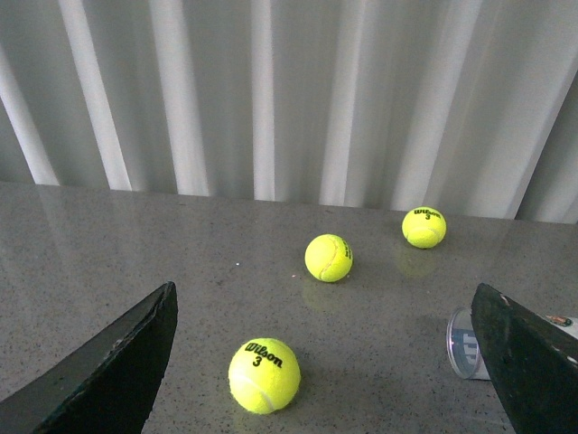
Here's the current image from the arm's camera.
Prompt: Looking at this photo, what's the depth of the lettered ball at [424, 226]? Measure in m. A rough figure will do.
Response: 0.57 m

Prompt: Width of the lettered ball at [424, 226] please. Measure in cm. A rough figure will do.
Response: 7 cm

